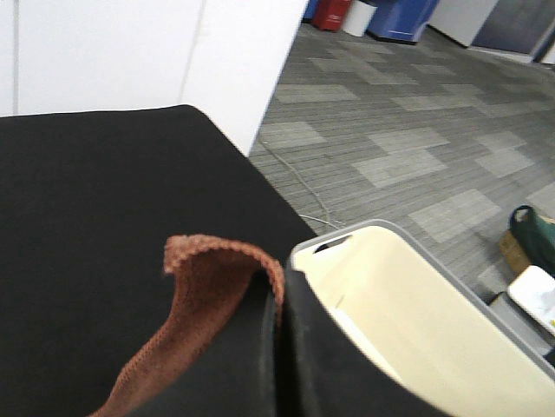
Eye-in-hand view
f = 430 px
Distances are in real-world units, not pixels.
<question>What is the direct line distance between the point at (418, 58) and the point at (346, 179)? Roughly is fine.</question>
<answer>323 cm.</answer>
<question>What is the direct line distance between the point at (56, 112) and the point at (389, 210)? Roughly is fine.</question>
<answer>185 cm.</answer>
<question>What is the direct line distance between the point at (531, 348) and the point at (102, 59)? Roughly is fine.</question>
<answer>93 cm.</answer>
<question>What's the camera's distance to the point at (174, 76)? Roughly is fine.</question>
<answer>108 cm.</answer>
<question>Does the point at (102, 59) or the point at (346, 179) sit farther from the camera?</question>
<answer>The point at (346, 179).</answer>
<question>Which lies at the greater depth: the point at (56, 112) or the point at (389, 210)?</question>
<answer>The point at (389, 210).</answer>
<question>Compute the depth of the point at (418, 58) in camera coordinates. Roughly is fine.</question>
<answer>507 cm.</answer>
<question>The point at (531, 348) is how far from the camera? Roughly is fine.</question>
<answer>57 cm.</answer>
